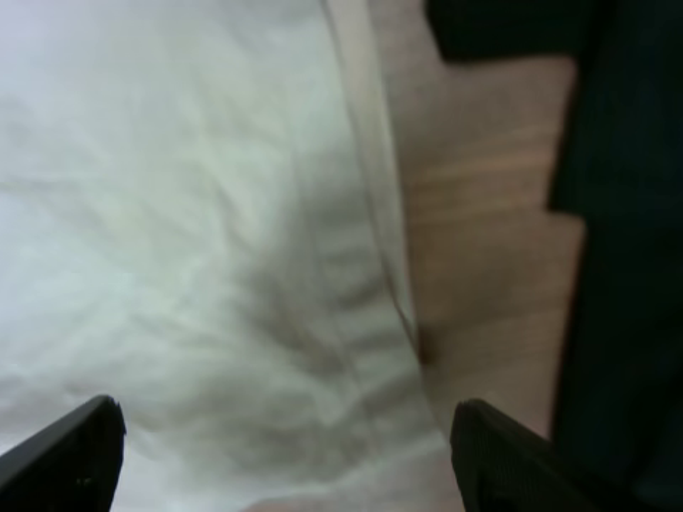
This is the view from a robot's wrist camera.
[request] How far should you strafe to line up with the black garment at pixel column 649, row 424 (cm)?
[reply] 16.1cm right
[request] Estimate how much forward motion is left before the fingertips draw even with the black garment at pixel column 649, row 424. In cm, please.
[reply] about 8.3cm
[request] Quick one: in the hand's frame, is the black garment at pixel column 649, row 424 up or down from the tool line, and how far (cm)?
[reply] 8.2cm down
